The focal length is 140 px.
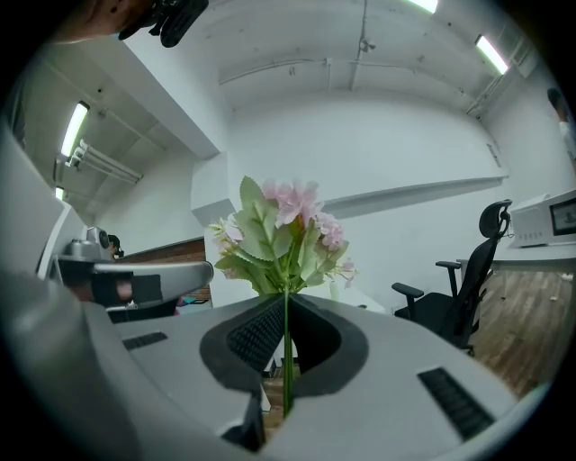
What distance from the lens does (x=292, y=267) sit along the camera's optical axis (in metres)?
0.11

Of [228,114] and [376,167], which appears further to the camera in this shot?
[228,114]

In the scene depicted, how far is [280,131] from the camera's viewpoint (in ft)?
4.07

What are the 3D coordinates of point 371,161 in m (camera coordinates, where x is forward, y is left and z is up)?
(1.061, -0.754, 0.610)

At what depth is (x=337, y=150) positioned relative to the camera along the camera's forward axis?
112.0 centimetres

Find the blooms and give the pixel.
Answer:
(297,202)

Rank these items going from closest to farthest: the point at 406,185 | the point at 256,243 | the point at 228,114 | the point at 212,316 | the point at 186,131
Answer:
the point at 212,316
the point at 256,243
the point at 186,131
the point at 406,185
the point at 228,114

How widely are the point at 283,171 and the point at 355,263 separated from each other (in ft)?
3.36

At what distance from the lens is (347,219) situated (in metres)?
1.15

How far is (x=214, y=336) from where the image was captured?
0.152 ft

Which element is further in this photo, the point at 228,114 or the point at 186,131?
the point at 228,114

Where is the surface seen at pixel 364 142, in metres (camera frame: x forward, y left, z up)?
(1.101, -0.745, 0.838)

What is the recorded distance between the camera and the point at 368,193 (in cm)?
103.3

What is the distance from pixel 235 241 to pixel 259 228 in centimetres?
2.6

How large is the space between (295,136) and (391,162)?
961 mm

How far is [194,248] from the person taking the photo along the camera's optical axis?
1.32 m

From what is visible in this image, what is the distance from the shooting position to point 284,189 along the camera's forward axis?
117 mm

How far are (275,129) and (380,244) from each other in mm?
1538
